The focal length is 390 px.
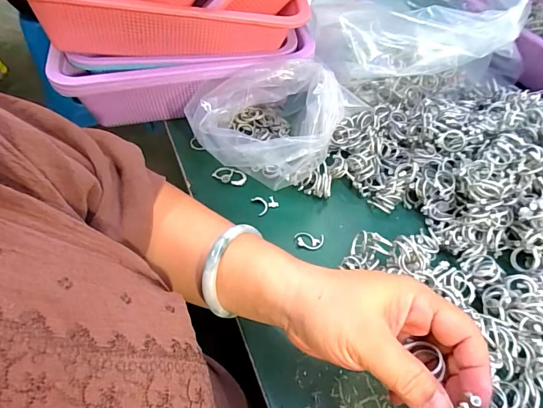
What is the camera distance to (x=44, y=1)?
1.161 ft

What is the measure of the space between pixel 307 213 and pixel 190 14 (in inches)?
9.16

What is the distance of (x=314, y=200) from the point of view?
16.89 inches

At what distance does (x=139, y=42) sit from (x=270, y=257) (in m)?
0.298

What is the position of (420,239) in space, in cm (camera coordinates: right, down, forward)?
(14.0, 3.4, 36.5)

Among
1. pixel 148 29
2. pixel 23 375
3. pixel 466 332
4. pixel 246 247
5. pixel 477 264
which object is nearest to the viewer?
pixel 23 375

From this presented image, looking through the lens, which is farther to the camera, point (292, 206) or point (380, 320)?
point (292, 206)

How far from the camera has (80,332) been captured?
16.6cm

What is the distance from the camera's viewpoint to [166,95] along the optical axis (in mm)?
445

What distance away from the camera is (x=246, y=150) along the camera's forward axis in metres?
0.402

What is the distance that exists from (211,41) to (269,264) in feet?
0.940

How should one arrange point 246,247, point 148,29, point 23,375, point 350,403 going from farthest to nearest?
point 148,29
point 350,403
point 246,247
point 23,375

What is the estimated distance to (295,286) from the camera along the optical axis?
23.1cm

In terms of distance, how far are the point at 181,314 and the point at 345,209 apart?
243mm

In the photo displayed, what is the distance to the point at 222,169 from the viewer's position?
1.459 feet

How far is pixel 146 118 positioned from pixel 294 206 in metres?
0.221

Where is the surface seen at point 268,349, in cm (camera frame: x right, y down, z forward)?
(-0.3, 12.3, 32.6)

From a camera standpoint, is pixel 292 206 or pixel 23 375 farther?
pixel 292 206

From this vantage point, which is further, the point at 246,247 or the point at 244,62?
the point at 244,62

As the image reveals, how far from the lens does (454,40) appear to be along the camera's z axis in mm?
417

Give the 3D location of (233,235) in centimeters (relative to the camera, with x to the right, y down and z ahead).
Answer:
(-2.7, 2.2, 27.2)

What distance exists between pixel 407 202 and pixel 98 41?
1.220 feet

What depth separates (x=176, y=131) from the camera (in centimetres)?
49.0
